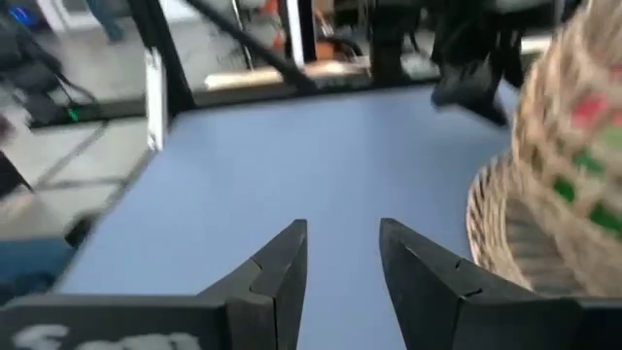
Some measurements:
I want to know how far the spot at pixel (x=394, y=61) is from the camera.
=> The spot at pixel (x=394, y=61) has a depth from the camera of 51.2 centimeters.
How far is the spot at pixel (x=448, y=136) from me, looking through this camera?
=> In camera coordinates, the spot at pixel (x=448, y=136) has a depth of 38.7 centimeters.
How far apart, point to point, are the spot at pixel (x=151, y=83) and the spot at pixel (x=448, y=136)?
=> The actual distance between the spot at pixel (x=151, y=83) and the spot at pixel (x=448, y=136) is close to 43.0 centimeters.
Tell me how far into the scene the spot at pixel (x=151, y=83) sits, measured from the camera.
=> From where the picture was taken, the spot at pixel (x=151, y=83) is about 47.6 centimeters away.
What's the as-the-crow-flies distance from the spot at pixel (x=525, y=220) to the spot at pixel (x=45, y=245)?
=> The direct distance between the spot at pixel (x=525, y=220) and the spot at pixel (x=45, y=245) works out to 44.6 centimeters.
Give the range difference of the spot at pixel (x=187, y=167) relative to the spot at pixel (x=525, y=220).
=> Measured from the camera, the spot at pixel (x=187, y=167) sits behind the spot at pixel (x=525, y=220) by 14.6 centimeters.
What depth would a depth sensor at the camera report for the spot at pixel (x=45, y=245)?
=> Relative to the camera, the spot at pixel (x=45, y=245) sits at a depth of 31.3 centimeters.
